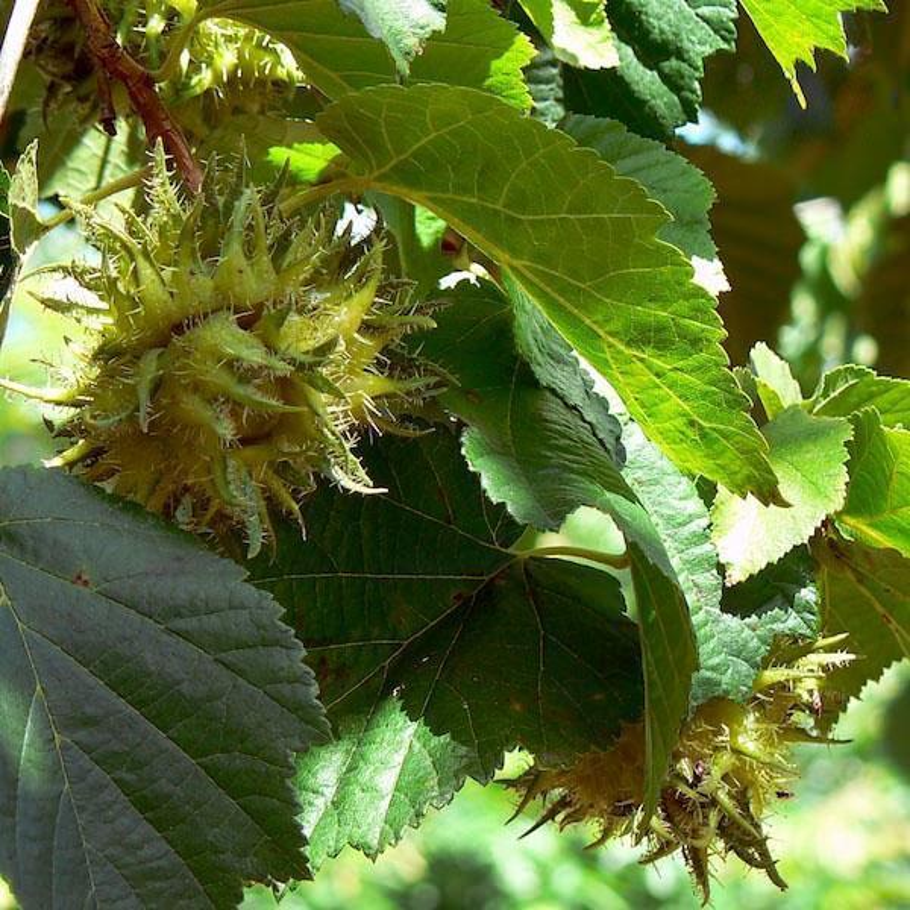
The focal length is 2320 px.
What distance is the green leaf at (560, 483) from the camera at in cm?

36.5 centimetres

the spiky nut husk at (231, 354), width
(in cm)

5.6 centimetres

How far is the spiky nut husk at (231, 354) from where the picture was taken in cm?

33.5 centimetres

